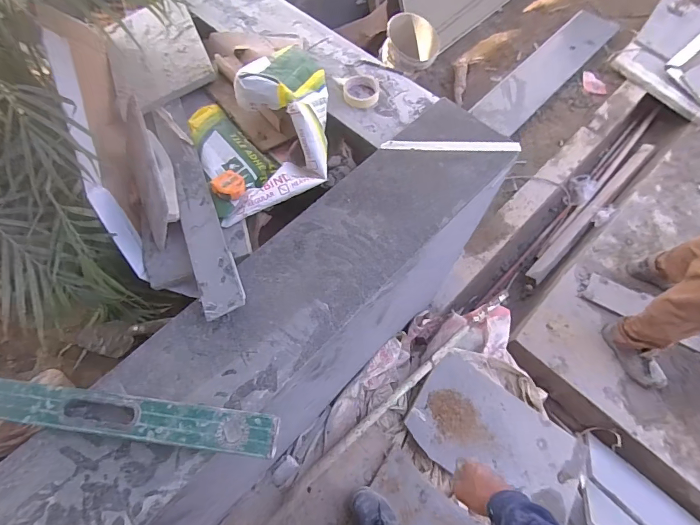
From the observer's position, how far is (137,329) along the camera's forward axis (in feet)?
2.508

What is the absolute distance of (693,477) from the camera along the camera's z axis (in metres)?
1.498

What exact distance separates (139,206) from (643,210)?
215.4 centimetres

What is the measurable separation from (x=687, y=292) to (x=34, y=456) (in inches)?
69.49

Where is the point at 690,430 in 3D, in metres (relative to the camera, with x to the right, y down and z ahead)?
(1.292, 0.638, 1.553)

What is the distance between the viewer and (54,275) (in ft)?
2.196

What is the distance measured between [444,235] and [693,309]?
0.843 meters

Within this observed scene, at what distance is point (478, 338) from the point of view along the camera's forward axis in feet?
5.014

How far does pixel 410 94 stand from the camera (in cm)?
95.1

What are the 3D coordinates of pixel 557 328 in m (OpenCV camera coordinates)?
(0.881, 0.284, 1.720)

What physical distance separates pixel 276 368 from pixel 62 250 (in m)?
0.433

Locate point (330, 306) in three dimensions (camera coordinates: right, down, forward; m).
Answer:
(-0.036, 0.079, 0.700)

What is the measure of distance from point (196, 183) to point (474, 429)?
3.840 feet

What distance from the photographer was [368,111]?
92.6 centimetres

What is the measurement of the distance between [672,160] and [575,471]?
1.639 metres

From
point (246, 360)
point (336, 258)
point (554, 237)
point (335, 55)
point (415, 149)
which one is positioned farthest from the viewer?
point (554, 237)

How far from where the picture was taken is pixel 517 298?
1.875 meters

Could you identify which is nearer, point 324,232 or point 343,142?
point 324,232

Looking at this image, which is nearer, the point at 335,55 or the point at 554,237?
the point at 335,55

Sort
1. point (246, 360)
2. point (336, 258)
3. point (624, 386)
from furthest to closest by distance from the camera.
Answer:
point (624, 386), point (336, 258), point (246, 360)

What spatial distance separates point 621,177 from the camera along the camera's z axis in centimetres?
211.1

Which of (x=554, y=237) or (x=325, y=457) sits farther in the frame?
(x=554, y=237)

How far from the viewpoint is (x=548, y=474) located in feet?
4.331
